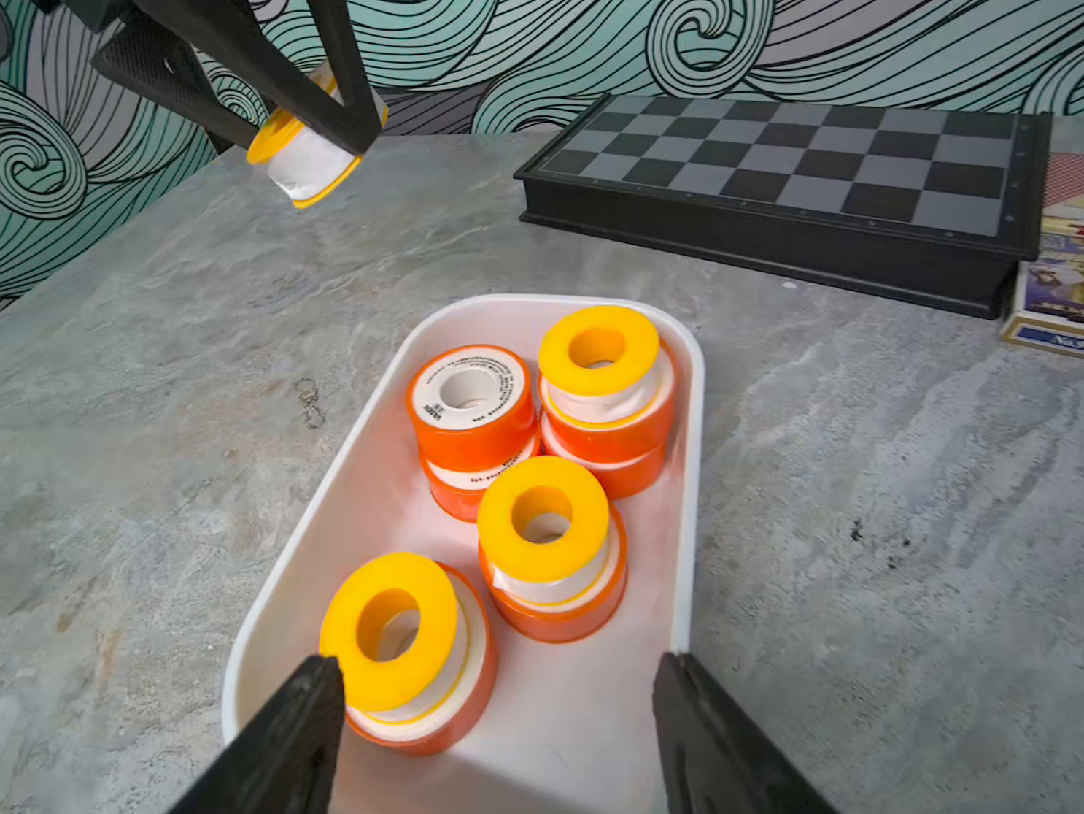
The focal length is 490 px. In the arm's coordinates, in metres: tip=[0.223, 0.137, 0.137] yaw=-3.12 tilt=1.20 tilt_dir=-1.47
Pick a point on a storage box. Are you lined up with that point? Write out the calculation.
Storage box: pixel (573, 696)
Spot straight below the gripper: (554, 778)
Error right in the image ≈ 0.011 m
Error up in the image ≈ 0.027 m
Image right, in the arm's axes = (cos(yaw), sin(yaw)) = (cos(-3.12), sin(-3.12)) = (-1.000, -0.022)
Image up, in the arm's axes = (-sin(yaw), cos(yaw)) = (0.022, -1.000)
Move = error right × image right + error up × image up = 0.011 × (-1.000, -0.022) + 0.027 × (0.022, -1.000) = (-0.010, -0.027) m
New position = tip + move = (0.223, 0.137) + (-0.010, -0.027) = (0.213, 0.110) m
Length of the move = √((-0.010)² + (-0.027)²) = 0.029 m
Lined up (within 0.02 m)? 0.029 ≥ 0.02, so no
